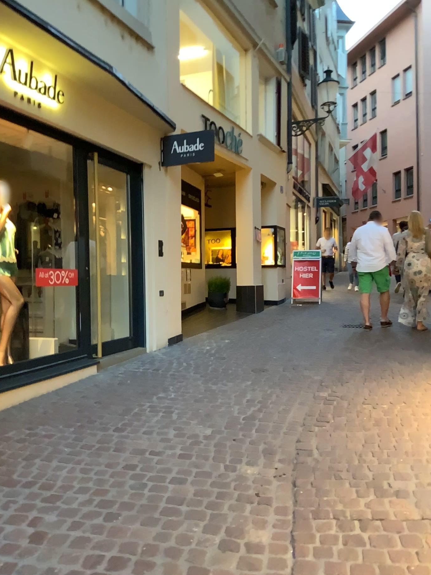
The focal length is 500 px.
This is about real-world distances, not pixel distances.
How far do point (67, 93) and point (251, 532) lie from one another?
155 inches

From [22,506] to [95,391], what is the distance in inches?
76.8

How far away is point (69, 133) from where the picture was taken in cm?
464

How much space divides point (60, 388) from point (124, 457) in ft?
5.35

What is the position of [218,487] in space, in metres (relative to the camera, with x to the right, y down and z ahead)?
(0.02, 1.07, 2.69)

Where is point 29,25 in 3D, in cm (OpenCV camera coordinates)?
(-137, -194, 368)

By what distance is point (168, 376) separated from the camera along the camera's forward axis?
16.2 ft

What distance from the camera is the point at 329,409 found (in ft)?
12.7

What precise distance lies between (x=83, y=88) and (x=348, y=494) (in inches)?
164

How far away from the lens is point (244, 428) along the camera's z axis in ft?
11.6

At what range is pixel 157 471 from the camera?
2875 millimetres

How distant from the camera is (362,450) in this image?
310cm

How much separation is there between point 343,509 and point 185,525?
77cm

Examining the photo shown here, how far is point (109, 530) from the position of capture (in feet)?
7.55

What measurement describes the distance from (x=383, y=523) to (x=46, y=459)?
76.0 inches

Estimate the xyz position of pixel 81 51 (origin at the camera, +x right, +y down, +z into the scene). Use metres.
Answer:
(-1.11, -1.96, 4.14)

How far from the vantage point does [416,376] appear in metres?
4.53

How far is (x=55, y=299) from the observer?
16.1 ft
